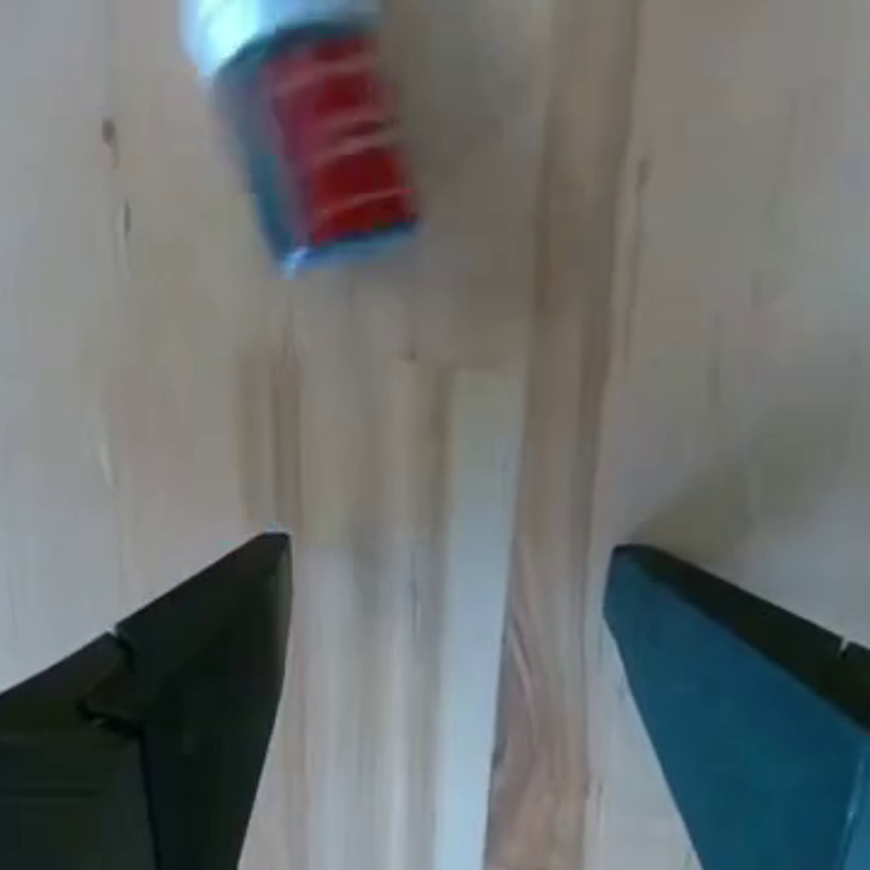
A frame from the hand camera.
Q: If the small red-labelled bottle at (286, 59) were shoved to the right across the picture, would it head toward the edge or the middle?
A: the middle
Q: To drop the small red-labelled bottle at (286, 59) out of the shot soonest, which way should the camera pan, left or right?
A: right
